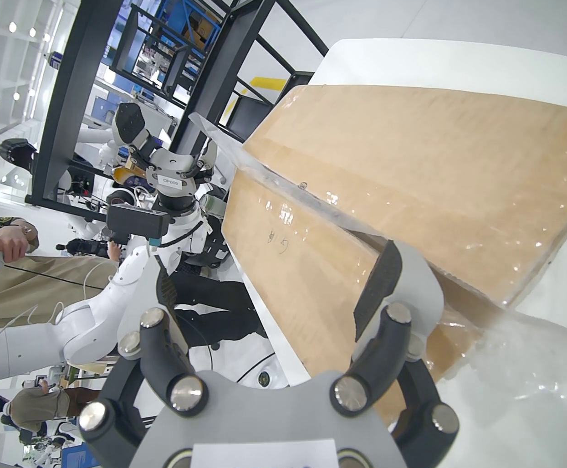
From this vantage point, how far off is the spot at (477, 214)? A rough figure will do.
=> About 0.11 metres from the camera.
Say the depth of the spot at (473, 123). A rough figure will do.
=> Estimated at 0.13 metres.
Depth estimate for the spot at (152, 157), please. A rough figure will do.
=> 0.31 metres, roughly.
Report the depth value at the spot at (84, 52). A rough figure will do.
=> Estimated at 0.47 metres.
For this image, determine the depth of the spot at (486, 272). A rough figure will do.
=> Roughly 0.10 metres from the viewpoint.
Please give distance of the spot at (486, 272) from the spot at (84, 52). A rough figure will do.
=> Around 0.83 metres.
The spot at (105, 330) or the spot at (335, 314), which one's closer?
=> That would be the spot at (335, 314).
